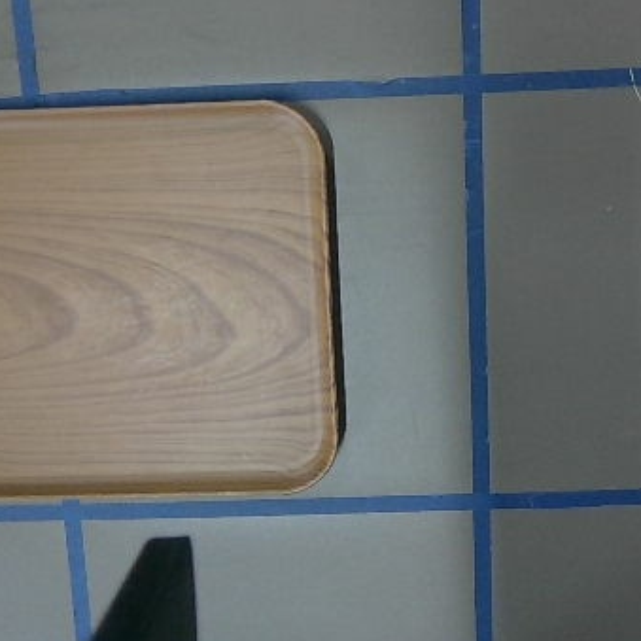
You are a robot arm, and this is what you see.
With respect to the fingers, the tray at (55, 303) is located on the left.
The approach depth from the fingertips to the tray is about 34.0 cm.
